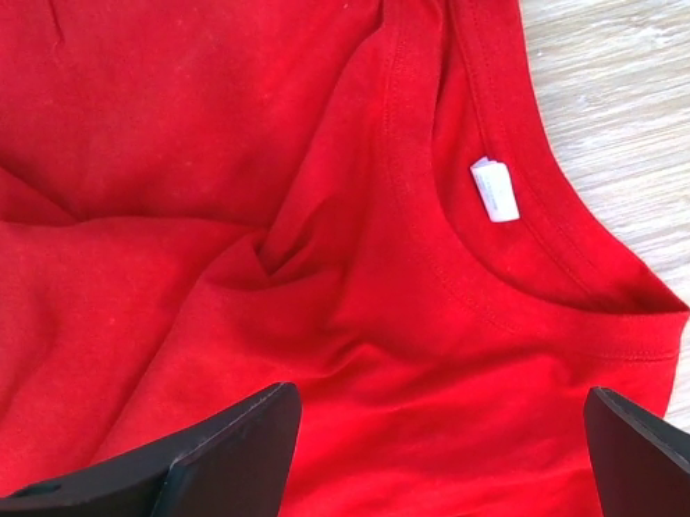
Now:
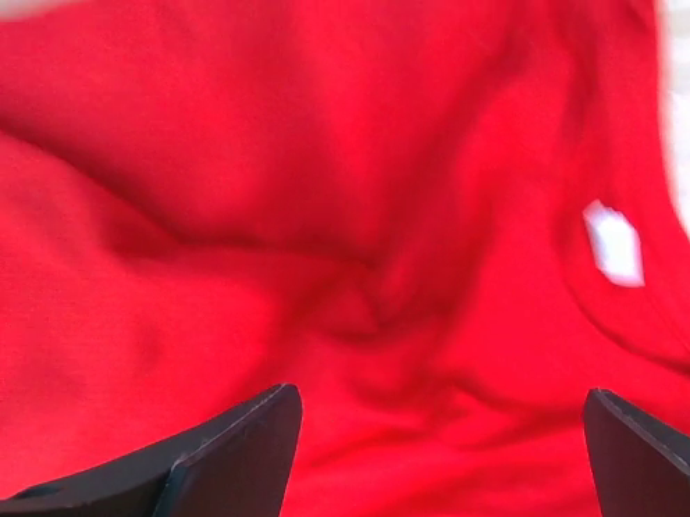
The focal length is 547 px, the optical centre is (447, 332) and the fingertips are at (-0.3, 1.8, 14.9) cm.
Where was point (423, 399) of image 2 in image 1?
[326, 353]
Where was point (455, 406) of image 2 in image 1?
[360, 358]
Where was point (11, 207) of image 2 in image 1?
out of view
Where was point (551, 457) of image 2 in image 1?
[462, 404]
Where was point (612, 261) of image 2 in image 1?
[501, 209]
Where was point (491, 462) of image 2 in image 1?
[404, 413]
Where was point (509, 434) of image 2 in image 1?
[418, 383]
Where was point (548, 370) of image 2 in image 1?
[448, 316]
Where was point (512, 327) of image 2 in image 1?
[407, 276]
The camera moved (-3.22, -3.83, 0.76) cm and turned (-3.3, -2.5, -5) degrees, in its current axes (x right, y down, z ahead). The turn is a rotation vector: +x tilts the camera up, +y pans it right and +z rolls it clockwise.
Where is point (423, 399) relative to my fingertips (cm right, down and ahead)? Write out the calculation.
Match in image 1: (326, 353)
Lens distortion: small
Corrected for the turn = (326, 353) rotated by (3.3, 2.5, 5) degrees = (351, 312)
Disparity in y = 312 − 399 = -87 px
Pixels from centre = 312 − 332 = -20 px
Depth = (focal length × move down − pixels from centre × move ahead) / disparity = (547 × (-3.83) − (-20) × 0.76) / (-87) = (-2095.01 − (-15.2)) / (-87) = -2079.81 / (-87) = 23.9 cm
Right of the camera = (x − centre x) × depth / focal length = (423 − 447) × 23.9 / 547 = -1.0 cm
Down from the camera = (y − centre y) × depth / focal length = (399 − 332) × 23.9 / 547 = 2.9 cm
Offset = (right, down, depth) − fingertips = (-1.0, 2.9, 23.9) − (-0.3, 1.8, 14.9) = (-0.7, 1.1, 9.0) cm
Would closing now pinch that exact spot? no
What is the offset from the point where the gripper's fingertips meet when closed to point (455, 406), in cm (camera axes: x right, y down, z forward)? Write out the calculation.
Match in image 1: (360, 358)
Lens distortion: small
Corrected for the turn = (360, 358) rotated by (3.3, 2.5, 5) degrees = (384, 320)
Disparity in y = 320 − 406 = -86 px
Pixels from centre = 320 − 332 = -12 px
Depth = (focal length × move down − pixels from centre × move ahead) / disparity = (547 × (-3.83) − (-12) × 0.76) / (-86) = (-2095.01 − (-9.12)) / (-86) = -2085.89 / (-86) = 24.3 cm
Right of the camera = (x − centre x) × depth / focal length = (455 − 447) × 24.3 / 547 = 0.4 cm
Down from the camera = (y − centre y) × depth / focal length = (406 − 332) × 24.3 / 547 = 3.3 cm
Offset = (right, down, depth) − fingertips = (0.4, 3.3, 24.3) − (-0.3, 1.8, 14.9) = (0.7, 1.5, 9.4) cm
Would closing now pinch that exact spot? no
